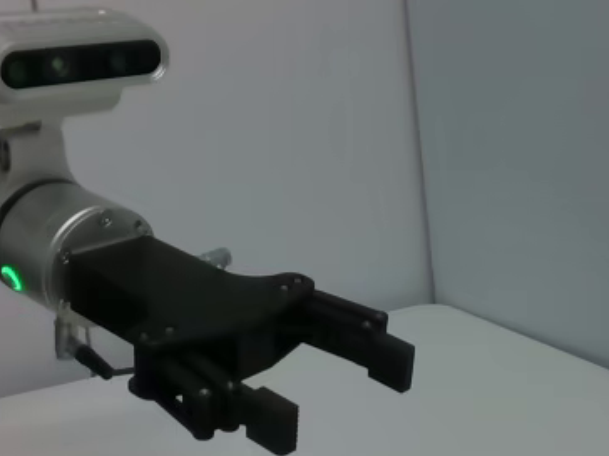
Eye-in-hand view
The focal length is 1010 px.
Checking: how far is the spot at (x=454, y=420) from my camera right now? 71 cm, roughly.
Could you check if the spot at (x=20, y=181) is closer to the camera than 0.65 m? yes
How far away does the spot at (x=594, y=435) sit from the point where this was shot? 66 cm, roughly.
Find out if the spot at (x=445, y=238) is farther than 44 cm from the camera yes
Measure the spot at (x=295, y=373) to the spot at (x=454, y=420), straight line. They're about 18 cm apart.
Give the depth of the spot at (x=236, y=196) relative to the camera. Estimated at 93 cm.
